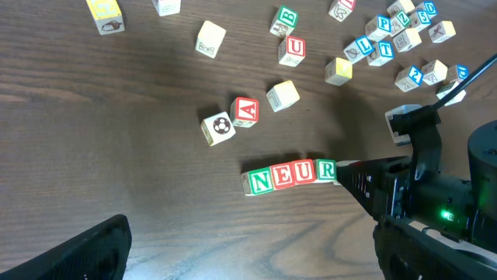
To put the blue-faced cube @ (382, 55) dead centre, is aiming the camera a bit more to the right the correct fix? yes
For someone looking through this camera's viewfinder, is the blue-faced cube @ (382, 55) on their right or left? right
